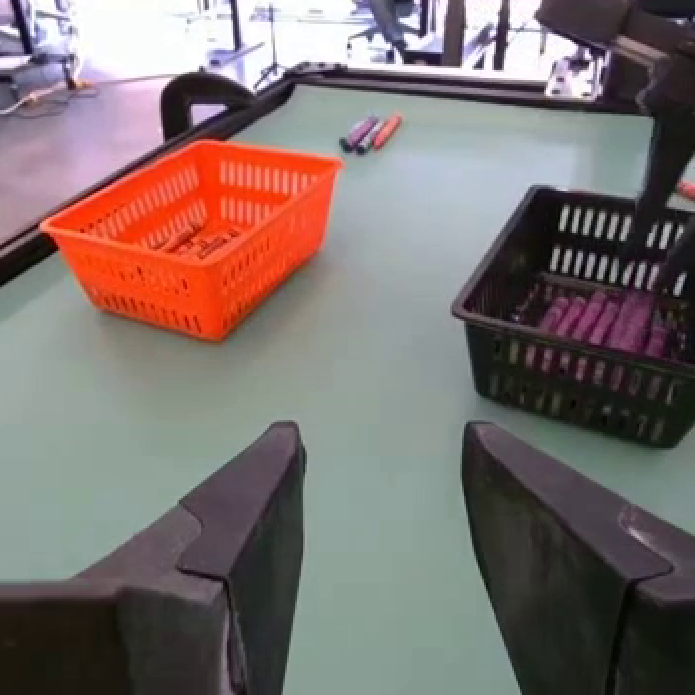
left or right from the fingertips to the black bin at (x=596, y=385) - Right.
remaining stroke from fingertips to the black bin at (x=596, y=385) - 0.161 m.
the orange bin at (x=194, y=239) depth along approach from the jaw tips - 0.357 m.
the orange bin at (x=194, y=239) horizontal side vs hand - Left.
